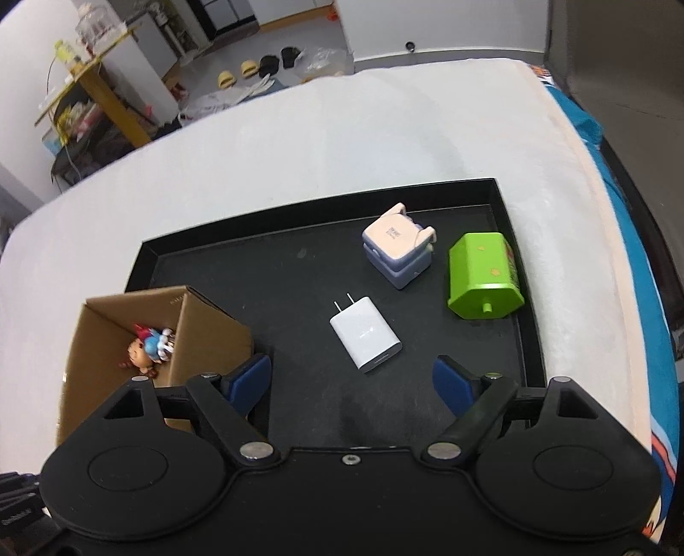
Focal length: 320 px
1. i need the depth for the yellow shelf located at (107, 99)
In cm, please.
About 81.8 cm.
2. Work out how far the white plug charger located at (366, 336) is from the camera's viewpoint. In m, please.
About 0.237 m.
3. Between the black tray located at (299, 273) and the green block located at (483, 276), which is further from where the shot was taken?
The black tray.
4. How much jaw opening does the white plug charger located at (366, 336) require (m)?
About 0.036 m.
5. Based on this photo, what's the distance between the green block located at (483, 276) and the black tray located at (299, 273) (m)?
About 0.169 m.
